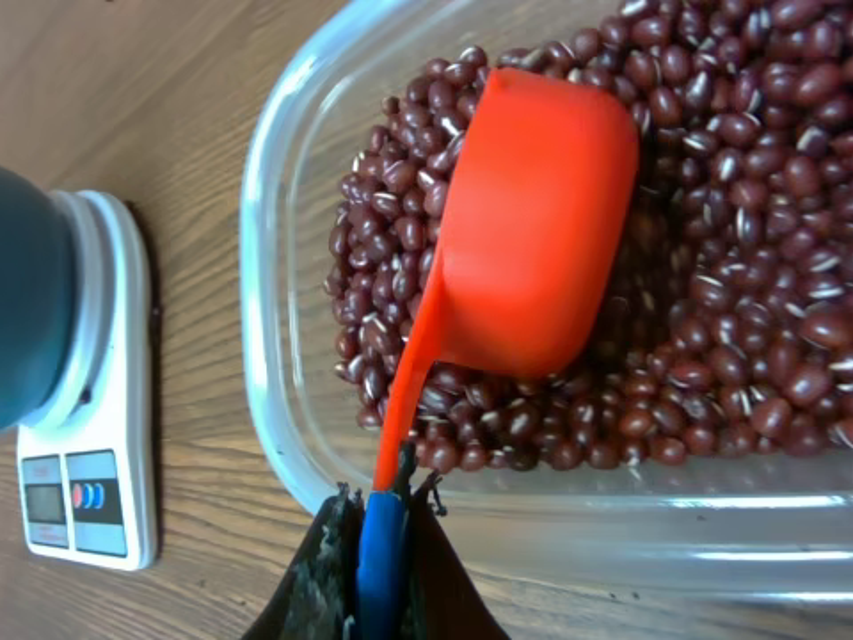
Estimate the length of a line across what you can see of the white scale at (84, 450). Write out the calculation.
Physical size ≈ 20.9 cm
Opposite edges: (79, 192), (88, 561)
Size in the image = √((88 − 79)² + (561 − 192)²) = 369 px
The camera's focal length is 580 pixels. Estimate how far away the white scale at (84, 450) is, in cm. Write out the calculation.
Depth = focal length × physical size / size in the image = 580 × 20.9 / 369 = 32.9 cm
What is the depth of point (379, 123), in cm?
14.7
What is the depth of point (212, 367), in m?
0.28
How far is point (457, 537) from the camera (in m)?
0.18
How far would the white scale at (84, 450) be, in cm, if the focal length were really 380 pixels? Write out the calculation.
Depth = focal length × physical size / size in the image = 380 × 20.9 / 369 = 21.5 cm
